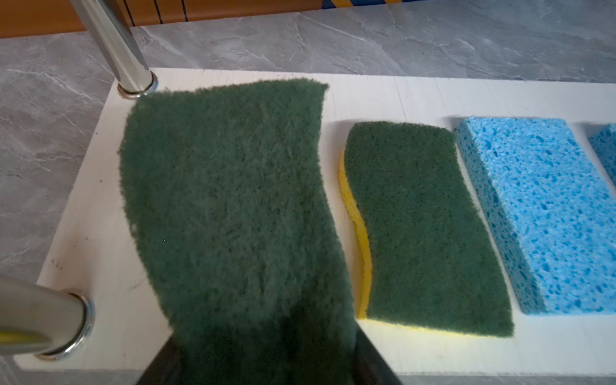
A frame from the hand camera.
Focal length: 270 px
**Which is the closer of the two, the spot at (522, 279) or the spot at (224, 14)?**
The spot at (522, 279).

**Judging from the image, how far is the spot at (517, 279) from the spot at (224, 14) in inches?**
16.3 inches.

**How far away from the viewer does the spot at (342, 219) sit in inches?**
7.1 inches.

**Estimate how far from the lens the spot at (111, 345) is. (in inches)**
5.1 inches.

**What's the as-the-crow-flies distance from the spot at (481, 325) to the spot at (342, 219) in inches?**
3.2 inches.

